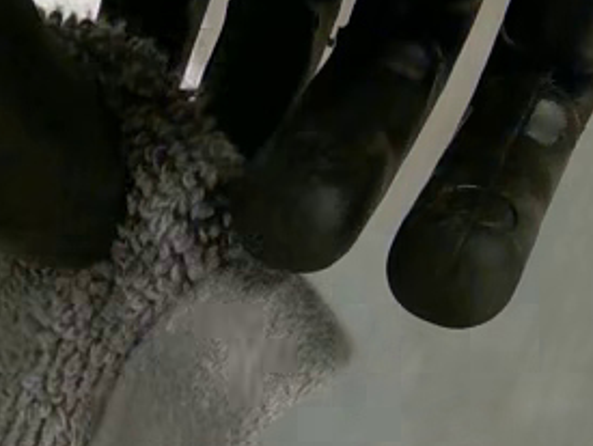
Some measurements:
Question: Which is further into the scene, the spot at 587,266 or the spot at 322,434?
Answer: the spot at 322,434

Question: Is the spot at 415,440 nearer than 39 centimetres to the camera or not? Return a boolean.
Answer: false

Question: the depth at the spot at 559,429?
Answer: 72 centimetres

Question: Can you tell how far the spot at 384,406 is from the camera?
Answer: 75 centimetres

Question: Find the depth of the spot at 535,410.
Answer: 72 centimetres

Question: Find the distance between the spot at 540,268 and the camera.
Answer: 68 centimetres

